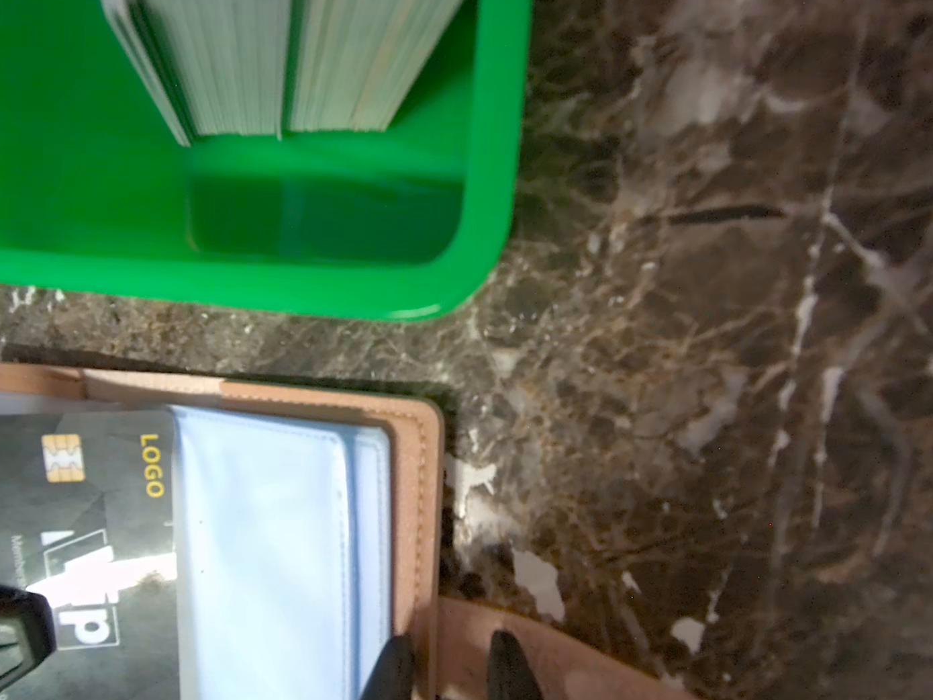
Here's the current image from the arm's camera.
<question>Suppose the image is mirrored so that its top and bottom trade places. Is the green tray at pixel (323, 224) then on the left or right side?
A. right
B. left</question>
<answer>B.</answer>
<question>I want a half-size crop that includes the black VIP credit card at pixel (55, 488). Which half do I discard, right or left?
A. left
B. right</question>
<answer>B.</answer>
